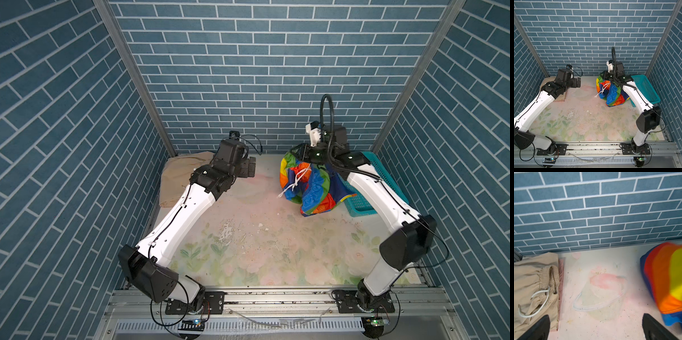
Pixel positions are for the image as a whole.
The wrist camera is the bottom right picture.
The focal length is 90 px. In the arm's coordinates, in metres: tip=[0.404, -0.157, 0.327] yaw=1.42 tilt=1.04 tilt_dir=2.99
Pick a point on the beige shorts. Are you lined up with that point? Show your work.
Beige shorts: pixel (522, 288)
Where the gripper would land, going straight down: (595, 325)
Offset right in the picture ≈ -0.273 m
Offset up in the picture ≈ 0.112 m
Picture right, in the arm's axes = (cos(yaw), sin(yaw)) = (cos(1.42), sin(1.42)) = (0.150, 0.989)
Picture up, in the arm's axes = (-sin(yaw), cos(yaw)) = (-0.989, 0.150)
Move = offset right * picture right + offset up * picture up = -0.273 * (0.150, 0.989) + 0.112 * (-0.989, 0.150) = (-0.152, -0.253) m
New position = tip + move = (0.404, -0.157) + (-0.152, -0.253) = (0.252, -0.410) m
Distance to move = sqrt((-0.152)^2 + (-0.253)^2) = 0.295 m
Lined up (within 0.02 m)? 0.295 >= 0.02, so no
